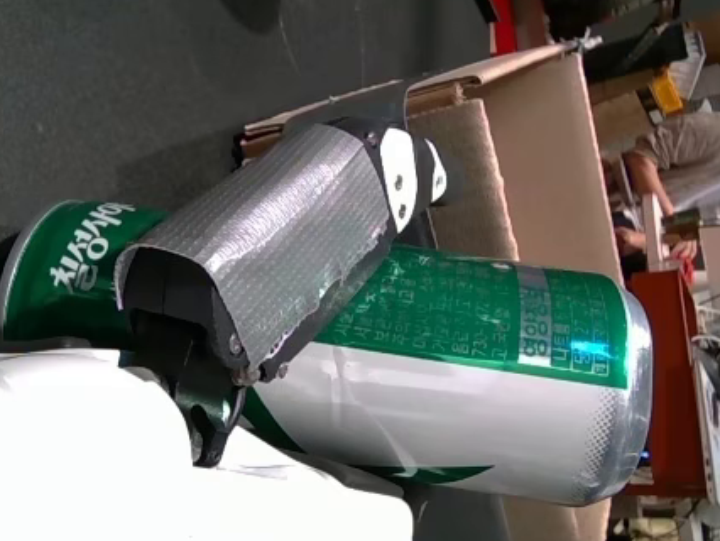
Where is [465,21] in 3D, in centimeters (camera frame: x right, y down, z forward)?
(8.4, -19.8, 53.1)

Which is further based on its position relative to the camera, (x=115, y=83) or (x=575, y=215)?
(x=575, y=215)

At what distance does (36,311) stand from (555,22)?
5.649 ft

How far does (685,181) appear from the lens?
2072 mm

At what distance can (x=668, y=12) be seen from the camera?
5.320 feet

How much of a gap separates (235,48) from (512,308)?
165 millimetres

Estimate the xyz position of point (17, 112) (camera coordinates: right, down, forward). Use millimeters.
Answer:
(-87, -40, 165)

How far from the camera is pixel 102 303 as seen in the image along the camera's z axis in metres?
0.137

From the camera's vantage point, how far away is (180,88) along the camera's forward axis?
220 millimetres

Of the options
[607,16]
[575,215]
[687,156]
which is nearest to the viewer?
[575,215]

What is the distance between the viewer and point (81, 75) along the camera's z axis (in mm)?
184

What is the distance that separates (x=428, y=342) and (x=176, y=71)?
0.452 ft

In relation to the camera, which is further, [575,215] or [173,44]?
[575,215]

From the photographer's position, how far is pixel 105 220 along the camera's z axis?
0.147m

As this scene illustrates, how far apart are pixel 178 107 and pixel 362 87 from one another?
14.9 centimetres

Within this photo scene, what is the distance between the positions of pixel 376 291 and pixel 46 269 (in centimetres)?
7.0

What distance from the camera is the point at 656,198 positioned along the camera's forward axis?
179.9cm

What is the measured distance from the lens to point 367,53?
1.178 feet

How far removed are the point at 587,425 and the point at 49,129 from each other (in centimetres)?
15.0

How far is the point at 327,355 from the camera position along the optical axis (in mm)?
138

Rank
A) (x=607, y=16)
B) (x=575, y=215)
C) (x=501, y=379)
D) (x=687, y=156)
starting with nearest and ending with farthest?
(x=501, y=379) < (x=575, y=215) < (x=607, y=16) < (x=687, y=156)

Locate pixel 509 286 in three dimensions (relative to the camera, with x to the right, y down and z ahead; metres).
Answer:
(0.032, 0.003, 0.146)

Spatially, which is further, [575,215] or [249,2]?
[575,215]
